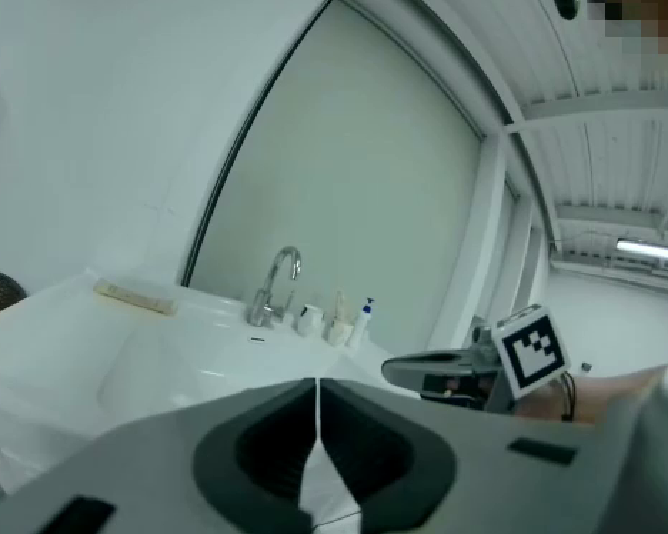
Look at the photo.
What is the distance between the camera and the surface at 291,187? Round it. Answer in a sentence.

From where the picture was taken, the surface at 291,187 is about 81 cm away.

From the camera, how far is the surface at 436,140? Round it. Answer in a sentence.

From where the picture was taken, the surface at 436,140 is about 122 cm away.

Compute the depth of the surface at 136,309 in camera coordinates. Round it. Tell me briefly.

The surface at 136,309 is at a depth of 39 cm.

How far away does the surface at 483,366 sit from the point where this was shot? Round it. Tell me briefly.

The surface at 483,366 is at a depth of 18 cm.

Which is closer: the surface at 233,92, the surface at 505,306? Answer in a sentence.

In this photo, of the surface at 233,92 and the surface at 505,306, the one closer to the camera is the surface at 233,92.

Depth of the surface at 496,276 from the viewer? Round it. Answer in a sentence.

In camera coordinates, the surface at 496,276 has a depth of 199 cm.

